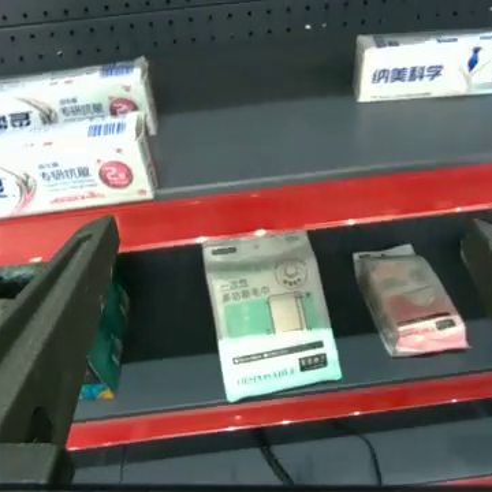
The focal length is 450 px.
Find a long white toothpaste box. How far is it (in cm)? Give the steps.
Pixel: (442, 63)
Edges: (472, 32), (477, 93)
Apparent size = √((477 − 472)² + (93 − 32)²) = 61 px
Physical size ≈ 6.0 cm
Distance from the camera = focal length × physical size / apparent size = 450 × 6.0 / 61 = 44.3 cm
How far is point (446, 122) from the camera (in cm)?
42.0
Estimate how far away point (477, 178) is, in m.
0.38
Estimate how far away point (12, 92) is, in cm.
42.2
